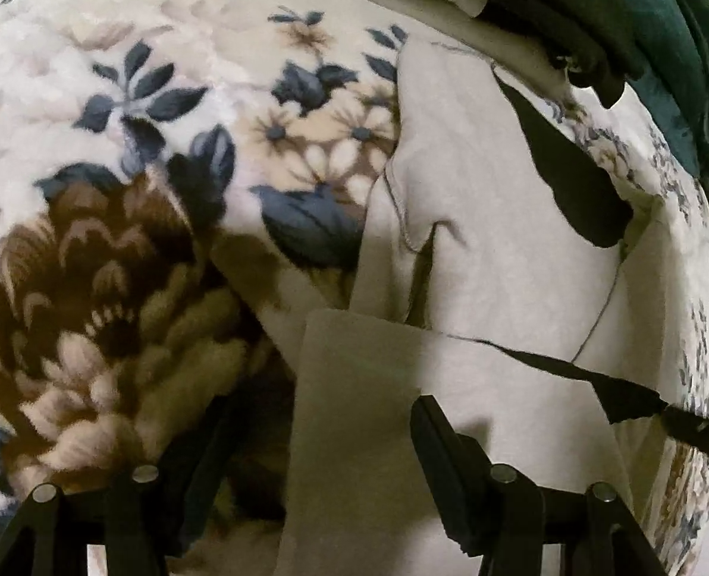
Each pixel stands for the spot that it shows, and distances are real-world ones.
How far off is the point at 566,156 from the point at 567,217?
6.2 cm

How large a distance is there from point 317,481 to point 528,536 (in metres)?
0.083

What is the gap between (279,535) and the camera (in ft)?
0.361

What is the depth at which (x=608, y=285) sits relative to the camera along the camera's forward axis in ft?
0.752

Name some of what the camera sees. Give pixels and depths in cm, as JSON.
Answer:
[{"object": "cream garment", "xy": [485, 236], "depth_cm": 18.2}, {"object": "floral blanket", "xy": [81, 201], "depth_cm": 10.9}]

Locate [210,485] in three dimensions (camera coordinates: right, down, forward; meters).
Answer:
(-0.037, 0.052, 0.080)

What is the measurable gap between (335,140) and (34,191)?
0.135 m

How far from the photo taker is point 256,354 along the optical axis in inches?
4.97

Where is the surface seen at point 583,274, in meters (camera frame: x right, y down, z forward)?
(0.157, -0.011, 0.216)

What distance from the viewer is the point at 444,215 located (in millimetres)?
173

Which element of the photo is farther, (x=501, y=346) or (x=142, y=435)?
(x=501, y=346)

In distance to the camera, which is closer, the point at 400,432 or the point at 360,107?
the point at 400,432

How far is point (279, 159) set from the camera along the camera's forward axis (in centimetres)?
14.8

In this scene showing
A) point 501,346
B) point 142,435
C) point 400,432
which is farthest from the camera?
point 501,346

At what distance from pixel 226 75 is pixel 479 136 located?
148 mm

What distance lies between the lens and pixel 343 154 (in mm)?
161

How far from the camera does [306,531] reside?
110 millimetres

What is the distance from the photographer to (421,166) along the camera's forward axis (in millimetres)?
174
